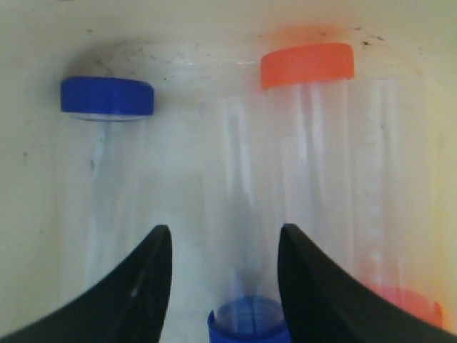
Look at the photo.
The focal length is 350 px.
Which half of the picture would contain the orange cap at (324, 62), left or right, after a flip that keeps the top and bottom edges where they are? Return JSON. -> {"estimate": "left"}
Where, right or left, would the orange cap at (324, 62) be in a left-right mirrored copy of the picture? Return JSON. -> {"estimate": "left"}
